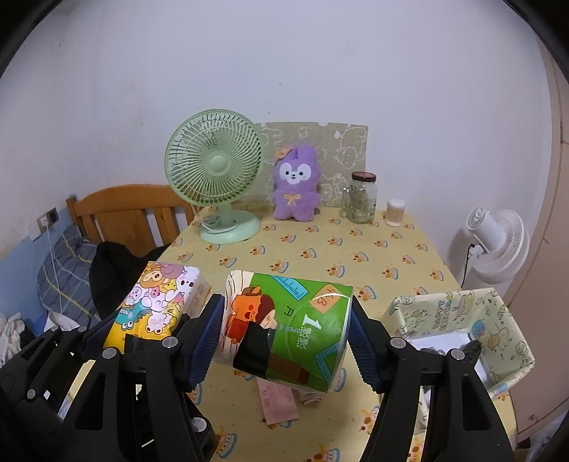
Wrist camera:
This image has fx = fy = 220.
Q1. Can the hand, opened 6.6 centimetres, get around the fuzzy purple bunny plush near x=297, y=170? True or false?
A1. false

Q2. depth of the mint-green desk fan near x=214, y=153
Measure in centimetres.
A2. 39.3

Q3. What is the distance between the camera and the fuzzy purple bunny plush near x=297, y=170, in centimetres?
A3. 59.3

